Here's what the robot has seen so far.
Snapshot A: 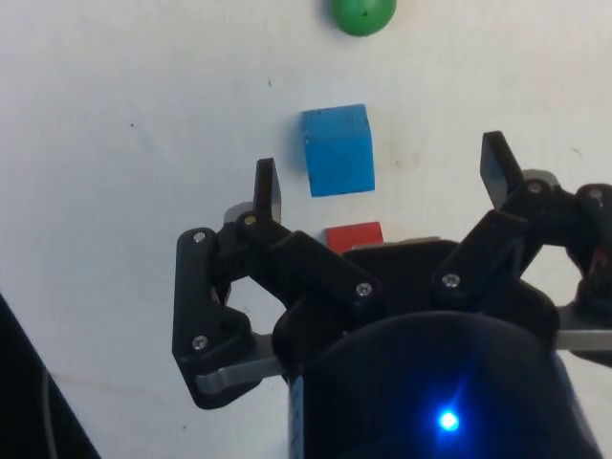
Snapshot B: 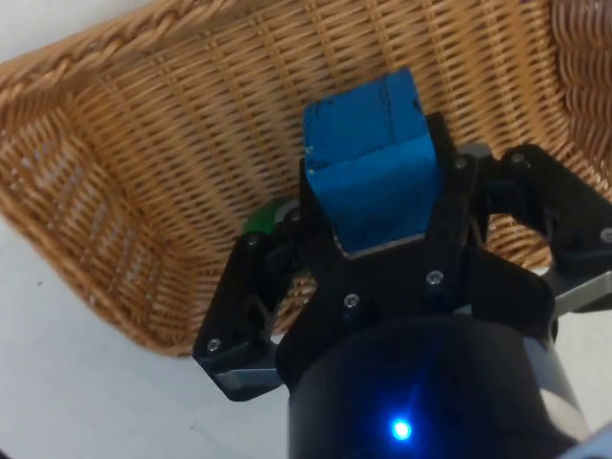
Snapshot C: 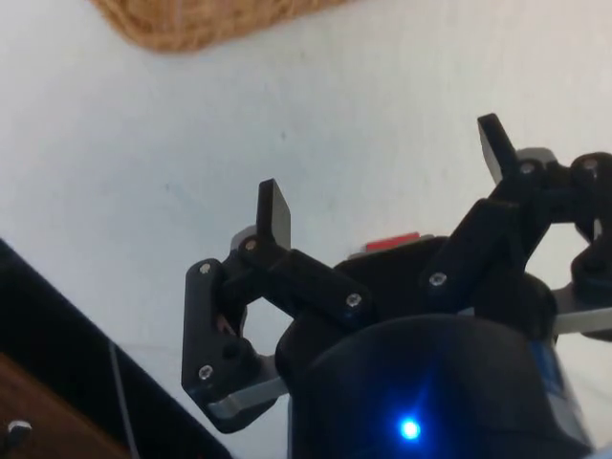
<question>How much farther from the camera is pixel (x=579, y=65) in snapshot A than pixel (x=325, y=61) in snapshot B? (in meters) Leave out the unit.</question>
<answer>0.148</answer>
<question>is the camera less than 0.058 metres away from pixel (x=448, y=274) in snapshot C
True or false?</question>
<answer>False.</answer>
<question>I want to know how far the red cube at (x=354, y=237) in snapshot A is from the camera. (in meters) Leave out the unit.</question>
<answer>0.509</answer>
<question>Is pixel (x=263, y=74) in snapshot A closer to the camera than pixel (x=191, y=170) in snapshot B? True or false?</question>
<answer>False.</answer>
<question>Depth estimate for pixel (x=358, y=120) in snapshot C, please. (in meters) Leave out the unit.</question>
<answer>0.434</answer>
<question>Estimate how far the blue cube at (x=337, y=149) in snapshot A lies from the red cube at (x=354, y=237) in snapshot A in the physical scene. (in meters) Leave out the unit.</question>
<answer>0.115</answer>
